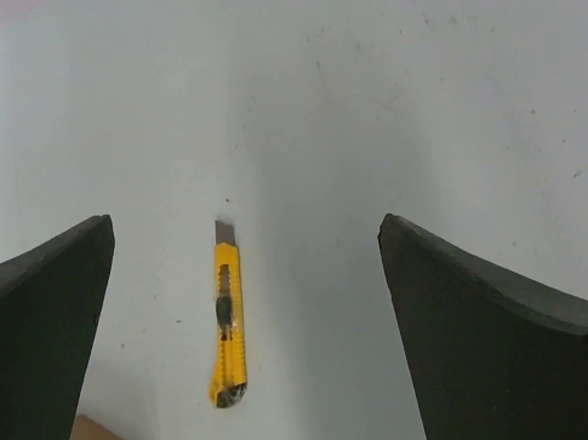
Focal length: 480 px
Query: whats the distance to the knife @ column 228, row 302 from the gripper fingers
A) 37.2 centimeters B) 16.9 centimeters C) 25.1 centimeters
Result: C) 25.1 centimeters
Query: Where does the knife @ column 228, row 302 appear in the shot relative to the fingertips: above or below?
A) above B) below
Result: B) below
